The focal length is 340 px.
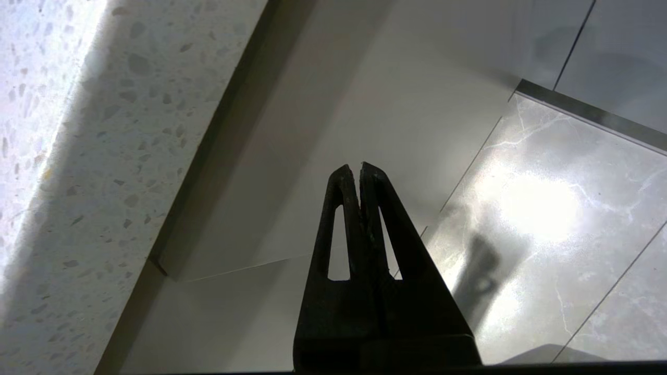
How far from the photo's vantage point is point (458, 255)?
81.6cm

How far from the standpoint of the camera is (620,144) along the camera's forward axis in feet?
2.259

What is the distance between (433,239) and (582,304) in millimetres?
325

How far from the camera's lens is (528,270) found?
29.28 inches

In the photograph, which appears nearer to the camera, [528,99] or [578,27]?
[578,27]

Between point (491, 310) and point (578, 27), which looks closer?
point (578, 27)

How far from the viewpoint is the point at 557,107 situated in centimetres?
74.5

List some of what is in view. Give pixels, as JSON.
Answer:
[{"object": "speckled countertop", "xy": [68, 155]}]

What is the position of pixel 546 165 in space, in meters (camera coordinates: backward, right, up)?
(-0.751, 0.478, 0.058)

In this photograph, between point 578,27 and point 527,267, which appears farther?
point 527,267

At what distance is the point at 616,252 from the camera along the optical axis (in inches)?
26.68

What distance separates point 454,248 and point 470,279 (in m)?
0.081

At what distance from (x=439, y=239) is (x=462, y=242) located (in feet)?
0.180

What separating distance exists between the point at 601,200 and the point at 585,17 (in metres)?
0.456

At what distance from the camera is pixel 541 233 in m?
0.745

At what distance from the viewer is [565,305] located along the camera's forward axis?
705 mm

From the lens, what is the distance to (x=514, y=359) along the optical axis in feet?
2.415

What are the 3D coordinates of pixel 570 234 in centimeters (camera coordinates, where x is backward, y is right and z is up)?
(-71.8, 50.9, -9.1)
